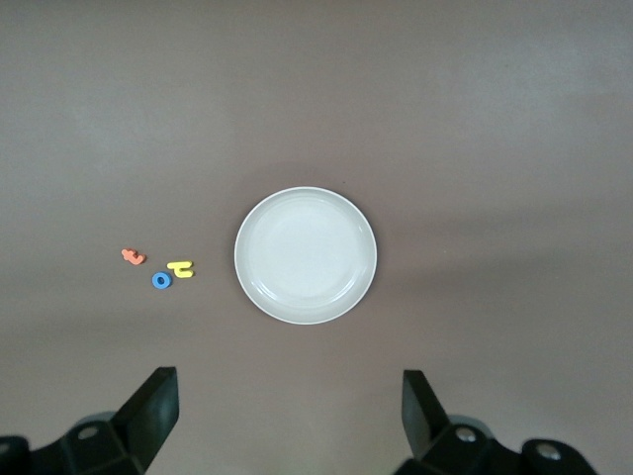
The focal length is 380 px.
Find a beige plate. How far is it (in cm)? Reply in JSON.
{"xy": [305, 255], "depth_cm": 55.4}
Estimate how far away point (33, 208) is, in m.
0.534
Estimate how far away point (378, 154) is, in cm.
53.0
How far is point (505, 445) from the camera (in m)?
0.629
